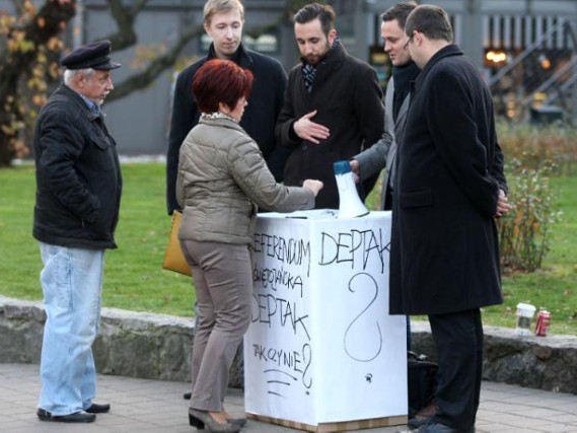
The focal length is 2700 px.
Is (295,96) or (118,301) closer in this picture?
(295,96)

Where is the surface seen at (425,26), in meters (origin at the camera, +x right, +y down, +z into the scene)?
(0.62, -0.86, 12.28)

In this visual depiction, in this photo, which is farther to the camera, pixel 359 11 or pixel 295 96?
pixel 359 11

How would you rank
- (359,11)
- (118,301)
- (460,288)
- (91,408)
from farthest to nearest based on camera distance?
1. (359,11)
2. (118,301)
3. (91,408)
4. (460,288)

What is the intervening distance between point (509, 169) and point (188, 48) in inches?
2079

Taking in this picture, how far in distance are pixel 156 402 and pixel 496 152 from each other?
2823 millimetres

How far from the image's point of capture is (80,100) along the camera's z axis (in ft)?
44.9

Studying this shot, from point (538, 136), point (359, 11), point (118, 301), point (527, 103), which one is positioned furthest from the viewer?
point (359, 11)

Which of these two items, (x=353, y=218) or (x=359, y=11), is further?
(x=359, y=11)

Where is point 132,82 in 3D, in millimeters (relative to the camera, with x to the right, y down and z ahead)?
(-2972, -2547, 51331)

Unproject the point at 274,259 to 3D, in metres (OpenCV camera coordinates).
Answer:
(-0.07, 0.21, 13.12)

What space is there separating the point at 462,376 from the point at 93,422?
2.35 metres

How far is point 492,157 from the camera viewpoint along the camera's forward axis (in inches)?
494

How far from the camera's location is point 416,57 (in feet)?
40.7

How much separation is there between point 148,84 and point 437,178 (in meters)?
39.7

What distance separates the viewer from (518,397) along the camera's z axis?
47.2 feet

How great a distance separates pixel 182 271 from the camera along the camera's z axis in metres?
13.7

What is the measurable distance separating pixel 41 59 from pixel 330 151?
3188cm

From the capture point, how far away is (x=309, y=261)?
12.5 metres

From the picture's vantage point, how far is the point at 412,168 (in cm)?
1212

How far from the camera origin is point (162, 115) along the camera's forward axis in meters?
76.1

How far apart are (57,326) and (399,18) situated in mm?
2311

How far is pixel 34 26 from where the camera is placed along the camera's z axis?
45107 millimetres
